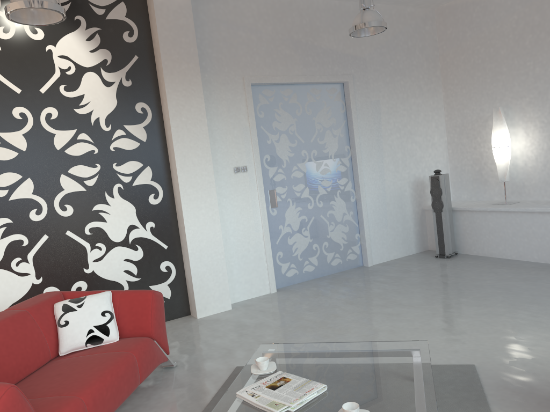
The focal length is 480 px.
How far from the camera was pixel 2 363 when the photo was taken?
2.84 metres

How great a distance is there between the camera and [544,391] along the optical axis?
2.76m

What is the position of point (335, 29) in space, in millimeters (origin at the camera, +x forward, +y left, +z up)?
(6113, -782, 2265)

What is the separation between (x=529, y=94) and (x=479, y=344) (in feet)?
12.6

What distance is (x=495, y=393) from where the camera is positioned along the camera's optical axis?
111 inches

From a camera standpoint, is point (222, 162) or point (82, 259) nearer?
point (82, 259)

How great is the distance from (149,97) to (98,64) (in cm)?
57

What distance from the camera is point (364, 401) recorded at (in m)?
2.33

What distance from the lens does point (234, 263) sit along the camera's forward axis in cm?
543

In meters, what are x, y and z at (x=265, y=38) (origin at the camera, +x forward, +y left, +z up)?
(5.60, 0.11, 1.97)

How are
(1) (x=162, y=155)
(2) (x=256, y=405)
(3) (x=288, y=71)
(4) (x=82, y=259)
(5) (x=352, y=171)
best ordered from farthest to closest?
(5) (x=352, y=171)
(3) (x=288, y=71)
(1) (x=162, y=155)
(4) (x=82, y=259)
(2) (x=256, y=405)

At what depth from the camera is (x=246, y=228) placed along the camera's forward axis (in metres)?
5.50

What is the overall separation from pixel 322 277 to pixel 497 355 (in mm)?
2966

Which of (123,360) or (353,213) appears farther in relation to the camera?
(353,213)

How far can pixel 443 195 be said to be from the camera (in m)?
6.27

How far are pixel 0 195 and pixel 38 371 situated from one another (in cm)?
192

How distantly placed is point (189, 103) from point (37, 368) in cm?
288

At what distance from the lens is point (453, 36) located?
680cm

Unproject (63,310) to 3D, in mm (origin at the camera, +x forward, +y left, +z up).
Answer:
(3371, 1496, -743)

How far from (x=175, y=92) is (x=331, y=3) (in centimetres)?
256

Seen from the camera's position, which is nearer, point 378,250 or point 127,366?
point 127,366

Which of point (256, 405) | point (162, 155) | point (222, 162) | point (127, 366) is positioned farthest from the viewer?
point (222, 162)

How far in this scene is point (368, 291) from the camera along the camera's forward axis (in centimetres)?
526
